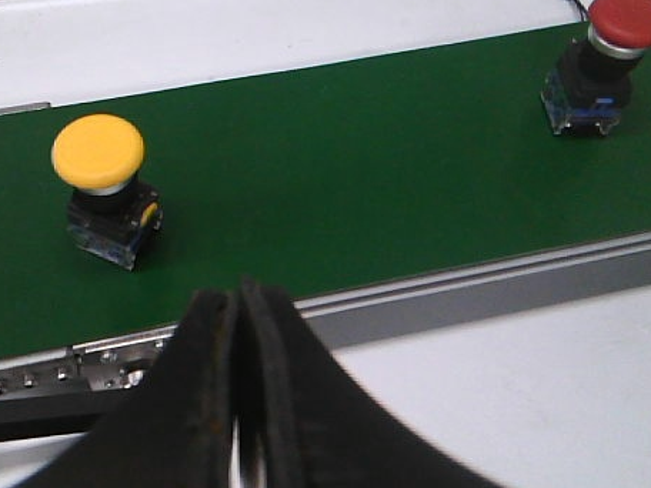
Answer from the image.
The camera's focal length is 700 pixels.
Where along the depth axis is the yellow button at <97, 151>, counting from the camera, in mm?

292

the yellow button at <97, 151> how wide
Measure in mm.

38

